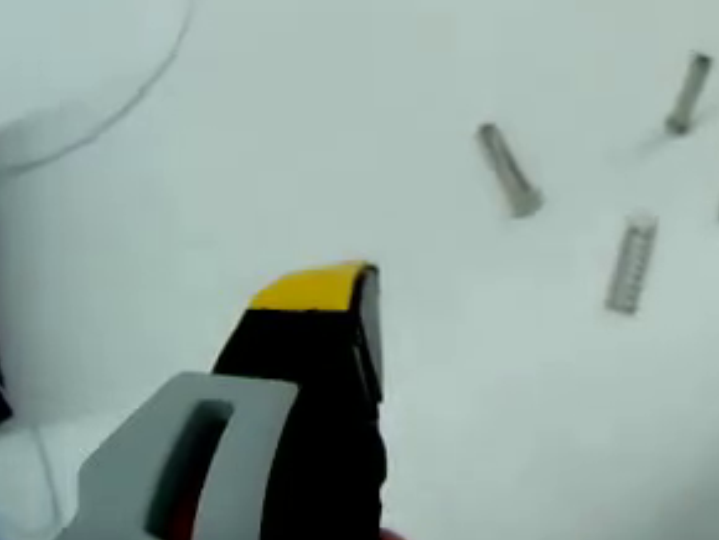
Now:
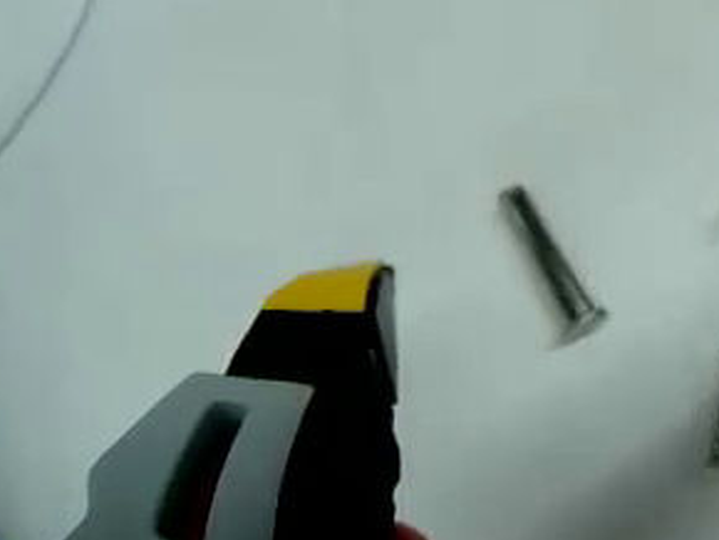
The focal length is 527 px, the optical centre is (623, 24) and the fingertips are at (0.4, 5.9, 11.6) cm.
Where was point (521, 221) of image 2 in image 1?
[492, 146]
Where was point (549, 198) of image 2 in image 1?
[514, 133]
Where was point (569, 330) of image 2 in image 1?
[519, 211]
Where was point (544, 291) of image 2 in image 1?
[504, 187]
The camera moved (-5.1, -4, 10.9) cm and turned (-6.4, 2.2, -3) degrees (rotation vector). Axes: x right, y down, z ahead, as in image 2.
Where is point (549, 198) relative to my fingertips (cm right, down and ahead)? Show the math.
Same point in image 1: (514, 133)
Lens distortion: small
With the camera's turn undone = (514, 133) rotated by (6.4, -2.2, 3) degrees = (491, 67)
Shift in y = 67 - 198 = -131 px
Pixels from centre = 67 - 24 = 43 px
Depth = (focal length * move down - pixels from centre * move ahead) / shift = (527 * (-4) - 43 * 10.9) / (-131) = (-2108 - 468.7) / (-131) = -2576.7 / (-131) = 19.7 cm
Right of the camera ~ -2.9 cm
Down from the camera ~ 6.8 cm
From the fingertips = (right, down, depth) - fingertips = (-2.9, 6.8, 19.7) - (0.4, 5.9, 11.6) = (-3.3, 0.9, 8.1) cm
Between the fingers? no
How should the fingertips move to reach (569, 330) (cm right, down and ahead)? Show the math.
Same point in image 1: (519, 211)
Lens distortion: too large to triangulate
Depth ~ 15.9 cm
Right of the camera ~ -1.9 cm
Down from the camera ~ 10.6 cm
From the fingertips = (right, down, depth) - fingertips = (-1.9, 10.6, 15.9) - (0.4, 5.9, 11.6) = (-2.3, 4.7, 4.3) cm
Between the fingers? no
